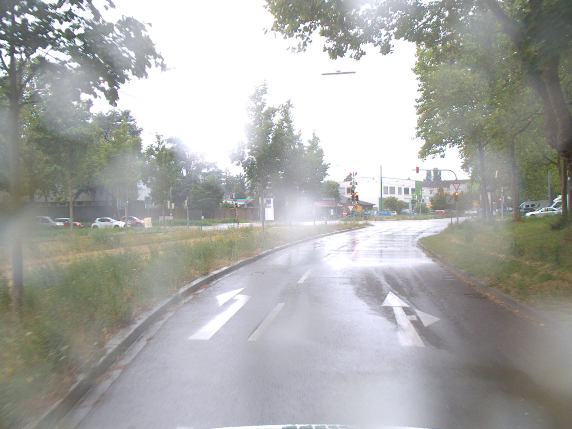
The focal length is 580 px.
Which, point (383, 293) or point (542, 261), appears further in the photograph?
point (542, 261)

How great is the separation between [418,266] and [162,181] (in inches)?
998

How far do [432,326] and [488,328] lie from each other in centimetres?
78

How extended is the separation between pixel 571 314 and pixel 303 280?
6.30 meters

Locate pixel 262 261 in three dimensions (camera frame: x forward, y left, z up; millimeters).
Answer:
(18331, 754, -1420)

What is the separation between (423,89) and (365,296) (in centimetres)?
2465

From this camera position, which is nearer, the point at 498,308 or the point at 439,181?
the point at 498,308

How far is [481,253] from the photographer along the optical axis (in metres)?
17.7

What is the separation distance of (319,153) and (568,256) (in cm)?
2737

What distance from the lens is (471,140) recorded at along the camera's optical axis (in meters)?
39.0

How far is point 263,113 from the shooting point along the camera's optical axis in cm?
2637

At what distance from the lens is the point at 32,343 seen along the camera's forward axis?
5154 millimetres

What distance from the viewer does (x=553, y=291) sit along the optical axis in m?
10.0

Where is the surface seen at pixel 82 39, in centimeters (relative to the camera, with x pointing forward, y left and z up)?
(656, 230, 189)

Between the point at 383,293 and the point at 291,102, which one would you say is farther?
the point at 291,102

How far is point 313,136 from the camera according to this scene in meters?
40.6

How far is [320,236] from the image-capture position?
35.9m

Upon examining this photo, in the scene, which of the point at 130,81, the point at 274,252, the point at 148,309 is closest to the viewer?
the point at 130,81

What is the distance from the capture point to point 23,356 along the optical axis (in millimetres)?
5176

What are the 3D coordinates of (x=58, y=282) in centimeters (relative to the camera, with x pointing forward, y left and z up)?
(851, 333, -94)

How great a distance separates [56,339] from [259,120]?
21.9m

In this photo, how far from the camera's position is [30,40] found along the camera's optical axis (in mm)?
6674

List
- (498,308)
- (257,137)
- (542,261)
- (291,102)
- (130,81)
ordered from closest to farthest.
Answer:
(130,81), (498,308), (542,261), (257,137), (291,102)
